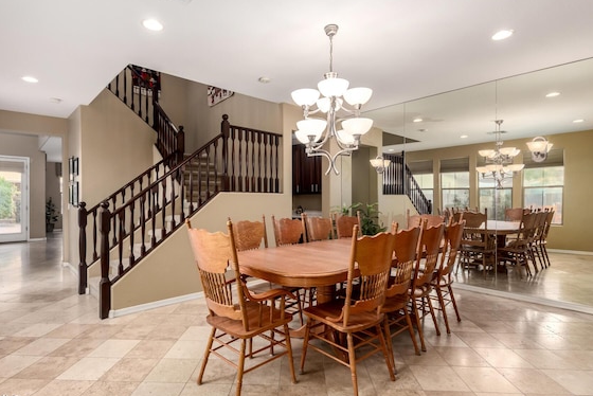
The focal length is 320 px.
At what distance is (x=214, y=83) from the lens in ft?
13.6

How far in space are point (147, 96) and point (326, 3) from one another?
16.6 feet

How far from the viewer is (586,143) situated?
4201 mm

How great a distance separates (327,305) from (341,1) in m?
2.26

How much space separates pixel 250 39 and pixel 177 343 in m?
2.82

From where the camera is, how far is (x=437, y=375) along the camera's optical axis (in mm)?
2339

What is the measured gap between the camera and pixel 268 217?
5013 mm

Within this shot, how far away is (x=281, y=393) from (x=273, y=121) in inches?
161

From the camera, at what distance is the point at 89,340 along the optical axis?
9.14 ft

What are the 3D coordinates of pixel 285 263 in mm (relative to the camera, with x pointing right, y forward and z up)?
(-86, 2379, -480)

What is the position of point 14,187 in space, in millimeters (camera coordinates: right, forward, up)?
(-8204, 9010, 293)

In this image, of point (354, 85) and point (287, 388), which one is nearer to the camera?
point (287, 388)

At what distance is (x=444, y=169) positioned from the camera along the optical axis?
5.28m

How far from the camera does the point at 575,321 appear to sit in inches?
135

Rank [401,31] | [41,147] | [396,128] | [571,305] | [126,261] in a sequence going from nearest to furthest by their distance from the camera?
[401,31] → [571,305] → [126,261] → [396,128] → [41,147]

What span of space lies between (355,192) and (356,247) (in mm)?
4366

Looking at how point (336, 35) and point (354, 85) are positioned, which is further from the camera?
point (354, 85)

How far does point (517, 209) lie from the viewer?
14.4ft

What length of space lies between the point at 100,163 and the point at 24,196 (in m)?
6.25

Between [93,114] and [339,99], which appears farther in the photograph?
[93,114]

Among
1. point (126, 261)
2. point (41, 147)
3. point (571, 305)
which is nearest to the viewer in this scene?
point (571, 305)

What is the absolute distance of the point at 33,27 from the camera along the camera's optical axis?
2631 millimetres

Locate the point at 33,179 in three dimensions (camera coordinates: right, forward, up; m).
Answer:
(-7.80, 9.21, 0.55)
